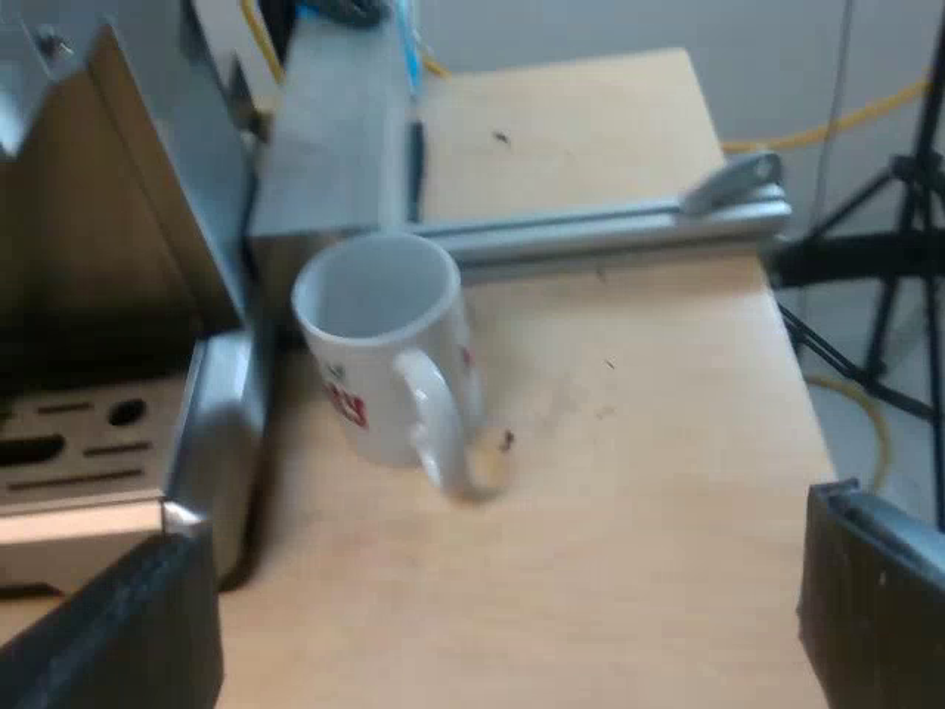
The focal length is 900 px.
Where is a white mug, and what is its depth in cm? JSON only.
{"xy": [387, 349], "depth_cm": 41.6}
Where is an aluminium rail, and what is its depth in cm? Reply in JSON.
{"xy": [591, 229], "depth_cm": 55.7}
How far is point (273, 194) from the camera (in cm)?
53.2
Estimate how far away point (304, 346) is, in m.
0.557
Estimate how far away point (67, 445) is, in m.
0.445
